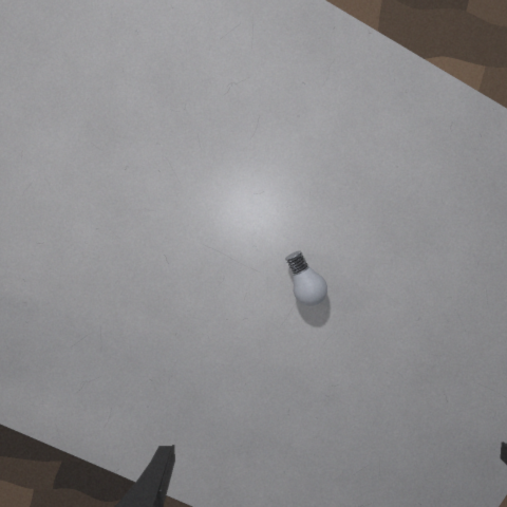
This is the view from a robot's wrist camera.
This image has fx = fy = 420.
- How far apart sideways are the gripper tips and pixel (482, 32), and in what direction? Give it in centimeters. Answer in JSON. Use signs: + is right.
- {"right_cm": 15.5}
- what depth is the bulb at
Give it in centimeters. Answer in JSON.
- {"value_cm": 31.3}
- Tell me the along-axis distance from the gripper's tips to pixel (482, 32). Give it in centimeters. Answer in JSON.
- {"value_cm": 23.2}
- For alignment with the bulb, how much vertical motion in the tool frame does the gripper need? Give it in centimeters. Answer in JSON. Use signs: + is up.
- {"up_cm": 0.2}
